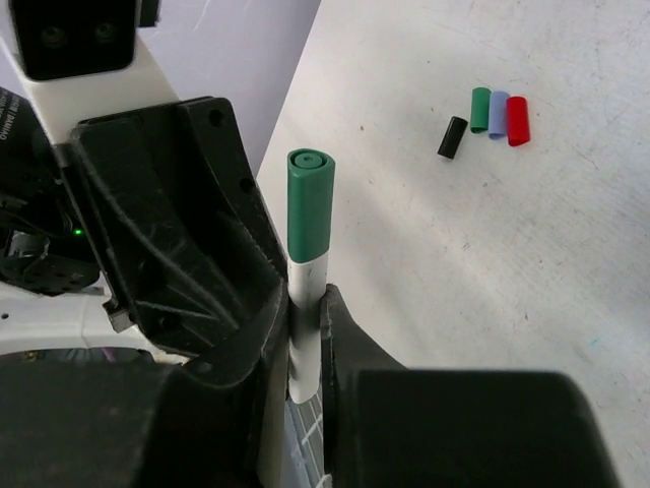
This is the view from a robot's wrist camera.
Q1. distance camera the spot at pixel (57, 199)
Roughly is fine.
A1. 9 inches

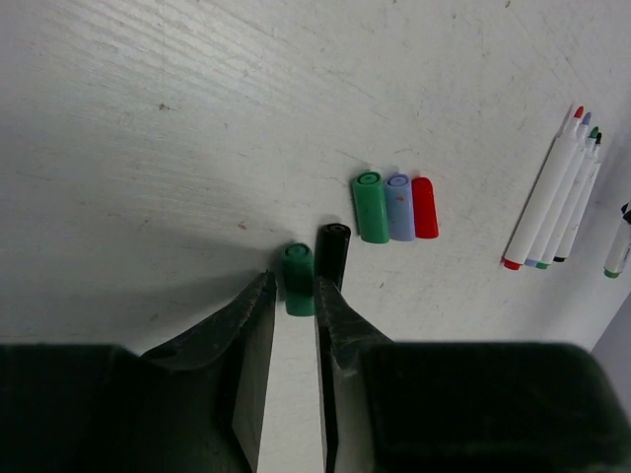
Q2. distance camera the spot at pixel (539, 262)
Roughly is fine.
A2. 12 inches

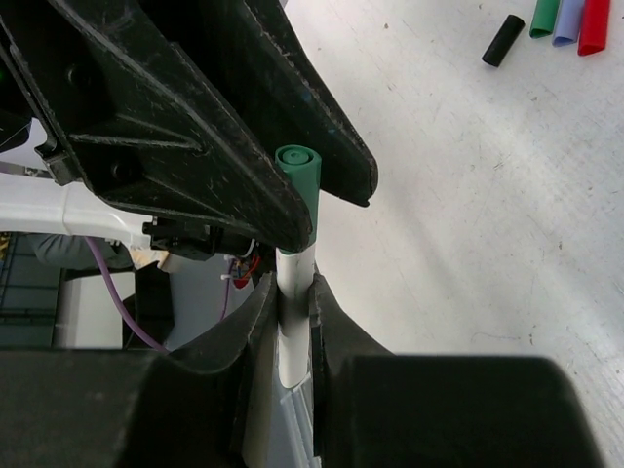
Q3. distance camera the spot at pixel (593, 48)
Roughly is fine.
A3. 8 inches

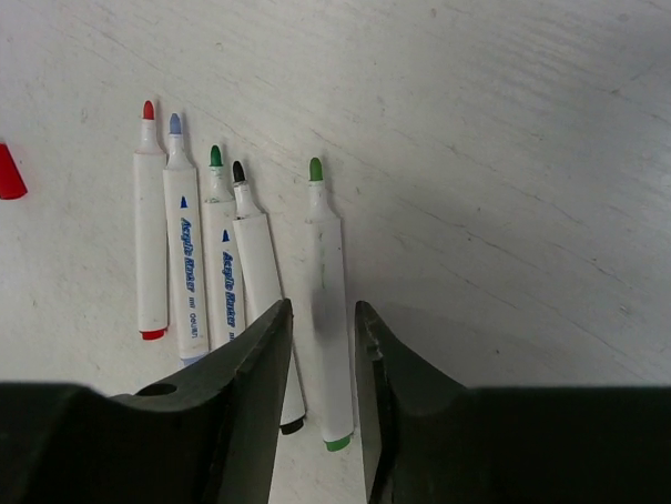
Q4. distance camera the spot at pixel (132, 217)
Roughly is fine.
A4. 8 inches

